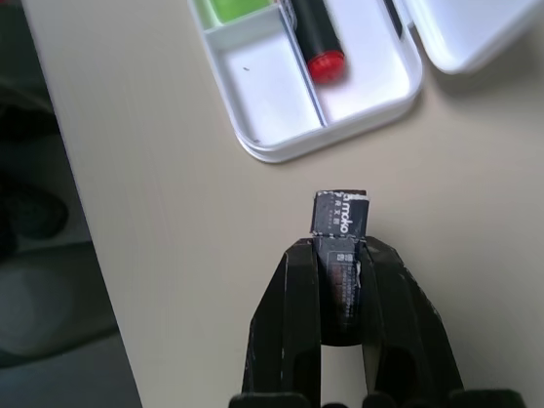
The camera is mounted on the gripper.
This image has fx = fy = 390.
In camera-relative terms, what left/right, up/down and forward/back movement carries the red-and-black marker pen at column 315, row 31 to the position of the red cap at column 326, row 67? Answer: 0.005 metres to the right, 0.016 metres down, 0.000 metres forward
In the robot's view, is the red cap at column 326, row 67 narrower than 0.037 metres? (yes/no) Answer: yes
